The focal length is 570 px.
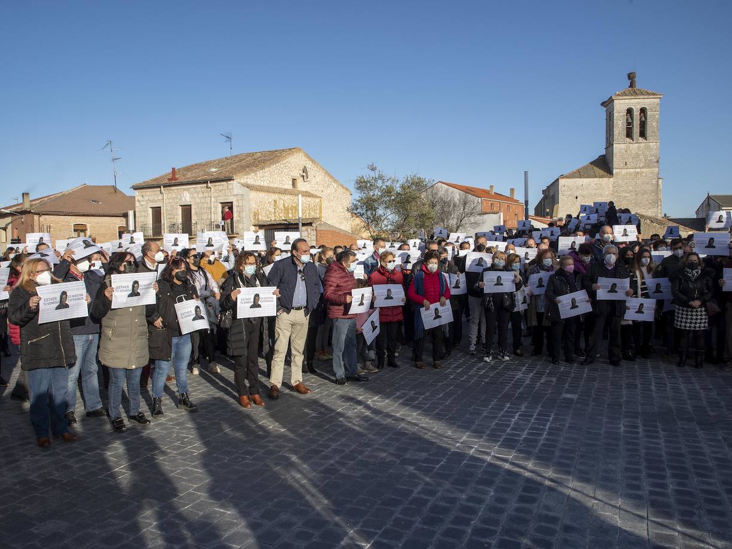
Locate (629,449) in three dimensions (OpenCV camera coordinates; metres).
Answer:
(2.65, 1.76, 5.75)

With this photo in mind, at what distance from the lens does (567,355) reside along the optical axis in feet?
32.9

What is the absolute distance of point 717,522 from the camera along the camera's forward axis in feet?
13.9

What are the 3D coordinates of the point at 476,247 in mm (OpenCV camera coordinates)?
(2410, -593, 12418)

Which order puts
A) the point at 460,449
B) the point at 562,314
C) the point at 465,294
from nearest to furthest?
1. the point at 460,449
2. the point at 562,314
3. the point at 465,294

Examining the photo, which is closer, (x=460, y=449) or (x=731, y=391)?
(x=460, y=449)

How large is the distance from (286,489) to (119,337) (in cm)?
292

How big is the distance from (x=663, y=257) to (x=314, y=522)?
914 cm

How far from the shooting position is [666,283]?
1000 cm

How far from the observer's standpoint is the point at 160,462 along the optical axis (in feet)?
18.4

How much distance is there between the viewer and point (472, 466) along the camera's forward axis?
536cm

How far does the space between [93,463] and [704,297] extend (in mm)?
9281

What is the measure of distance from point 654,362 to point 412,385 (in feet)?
14.8

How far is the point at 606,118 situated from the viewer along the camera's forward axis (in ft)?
229

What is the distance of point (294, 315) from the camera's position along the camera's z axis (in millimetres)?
8027

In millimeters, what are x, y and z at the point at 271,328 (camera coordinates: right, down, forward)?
(-1733, 999, 10500)

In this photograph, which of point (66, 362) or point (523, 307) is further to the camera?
point (523, 307)

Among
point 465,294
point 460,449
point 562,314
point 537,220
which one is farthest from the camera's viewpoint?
point 537,220

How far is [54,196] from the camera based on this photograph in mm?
58224

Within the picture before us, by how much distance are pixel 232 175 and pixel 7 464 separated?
38712 millimetres

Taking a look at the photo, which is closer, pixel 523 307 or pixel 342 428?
pixel 342 428

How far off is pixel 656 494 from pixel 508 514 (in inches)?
53.2

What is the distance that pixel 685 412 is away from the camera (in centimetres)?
700
